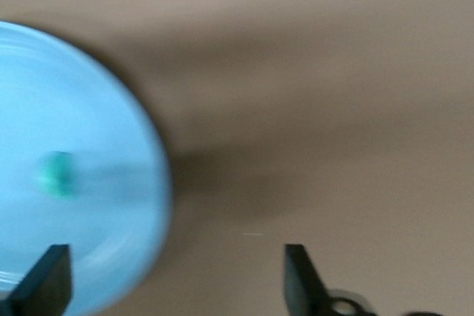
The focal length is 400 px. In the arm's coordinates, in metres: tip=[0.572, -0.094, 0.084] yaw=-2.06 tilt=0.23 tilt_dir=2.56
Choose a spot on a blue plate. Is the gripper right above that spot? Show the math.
Blue plate: pixel (11, 149)
Where the gripper would land: (189, 158)
Gap right in the picture ≈ -0.109 m
Gap up in the picture ≈ 0.009 m
Picture right, in the arm's axes = (cos(yaw), sin(yaw)) = (cos(-2.06), sin(-2.06)) = (-0.470, -0.883)
Picture up, in the arm's axes = (-sin(yaw), cos(yaw)) = (0.883, -0.470)
Move = gap right * picture right + gap up * picture up = -0.109 * (-0.470, -0.883) + 0.009 * (0.883, -0.470) = (0.059, 0.092) m
Target = tip + move = (0.572, -0.094) + (0.059, 0.092) = (0.631, -0.002) m
Length of the move = sqrt(0.059^2 + 0.092^2) = 0.109 m
Lined up (within 0.02 m)? 0.109 >= 0.02, so no
